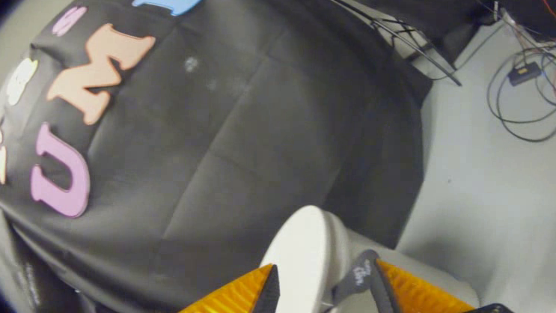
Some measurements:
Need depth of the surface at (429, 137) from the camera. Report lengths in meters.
Roughly 0.656 m.
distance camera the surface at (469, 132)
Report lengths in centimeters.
Roughly 46.7 cm.
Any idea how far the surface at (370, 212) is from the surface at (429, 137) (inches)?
Roughly 12.9 in.
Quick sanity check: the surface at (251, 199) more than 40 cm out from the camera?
Yes.
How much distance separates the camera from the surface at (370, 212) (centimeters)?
Roughly 63.8 cm.
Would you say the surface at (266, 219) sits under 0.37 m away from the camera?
No.
